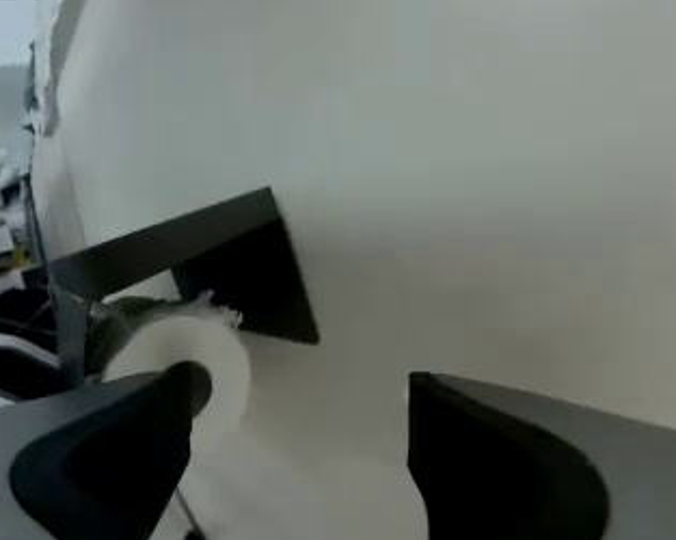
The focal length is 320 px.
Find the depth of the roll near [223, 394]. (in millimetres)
197
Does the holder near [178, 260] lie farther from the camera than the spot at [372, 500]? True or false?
false
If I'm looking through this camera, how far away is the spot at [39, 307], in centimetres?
177.5
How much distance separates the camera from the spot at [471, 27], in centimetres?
9.0
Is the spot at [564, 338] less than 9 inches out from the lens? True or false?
true
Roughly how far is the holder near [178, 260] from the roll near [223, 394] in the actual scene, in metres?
0.105
